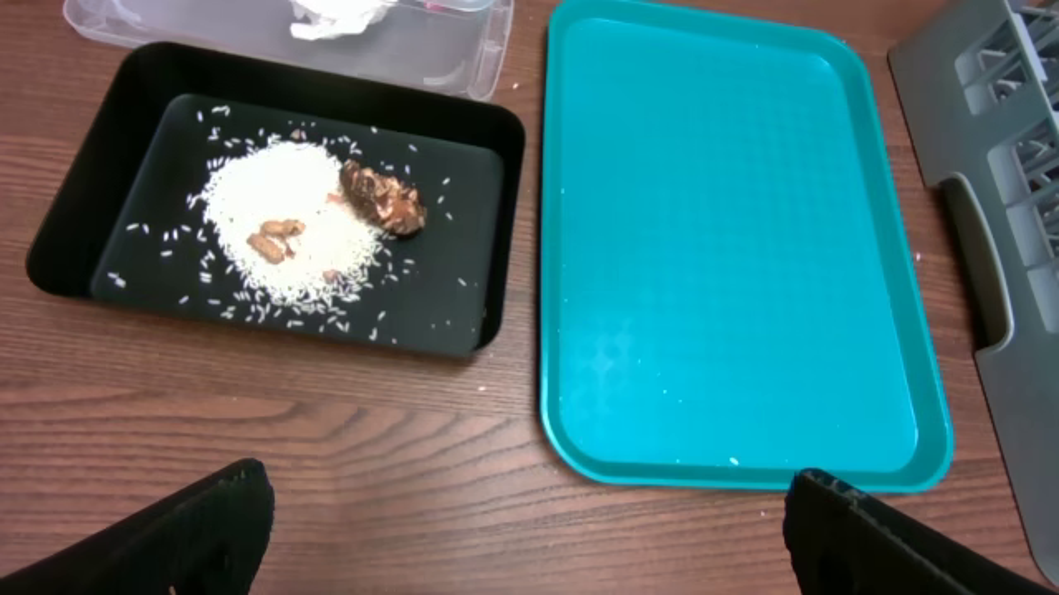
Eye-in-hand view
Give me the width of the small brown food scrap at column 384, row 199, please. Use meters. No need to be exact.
0.04m

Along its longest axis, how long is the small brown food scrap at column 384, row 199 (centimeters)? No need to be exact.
6cm

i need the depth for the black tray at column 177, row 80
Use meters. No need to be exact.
0.38m

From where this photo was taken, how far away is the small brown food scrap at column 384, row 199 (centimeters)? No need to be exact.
37cm

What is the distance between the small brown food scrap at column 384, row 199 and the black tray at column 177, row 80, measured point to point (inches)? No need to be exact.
7in

